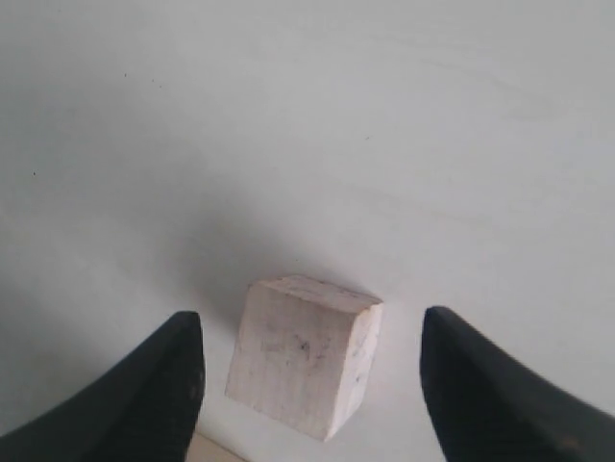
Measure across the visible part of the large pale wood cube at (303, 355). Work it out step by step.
True size ≈ 5.0 cm
Opposite edges: (238, 339), (368, 372)
Apparent size = √((368 − 238)² + (372 − 339)²) = 134 px
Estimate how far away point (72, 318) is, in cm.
24.9
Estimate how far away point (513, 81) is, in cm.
17.2
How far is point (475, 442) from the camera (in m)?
0.088
